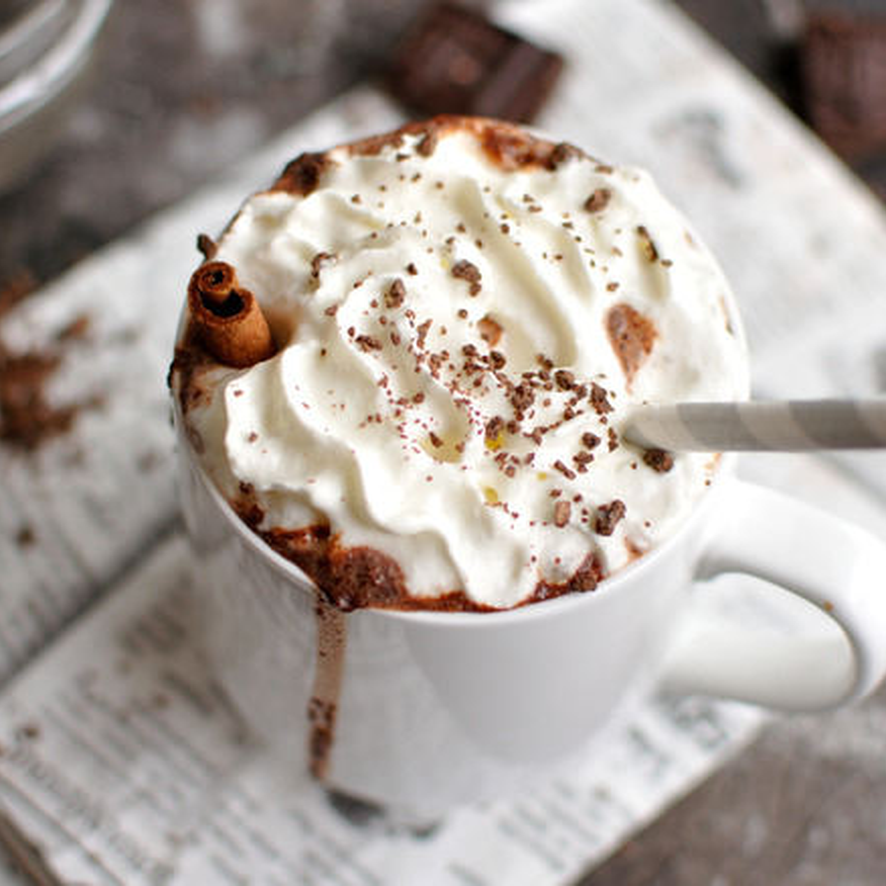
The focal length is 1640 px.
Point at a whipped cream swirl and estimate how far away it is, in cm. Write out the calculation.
Location: (464, 365)
Edges: (185, 409), (731, 324)
Apparent size = √((731 − 185)² + (409 − 324)²) = 553 px
True size ≈ 7.5 cm
Depth = focal length × true size / apparent size = 1640 × 7.5 / 553 = 22.2 cm
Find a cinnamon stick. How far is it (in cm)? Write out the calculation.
Location: (227, 316)
Edges: (199, 268), (253, 363)
Apparent size = √((253 − 199)² + (363 − 268)²) = 109 px
True size ≈ 1.5 cm
Depth = focal length × true size / apparent size = 1640 × 1.5 / 109 = 22.6 cm
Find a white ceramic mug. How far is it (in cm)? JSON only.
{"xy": [539, 654], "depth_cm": 23.2}
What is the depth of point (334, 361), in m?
0.222
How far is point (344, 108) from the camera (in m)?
0.370
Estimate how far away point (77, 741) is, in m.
0.301
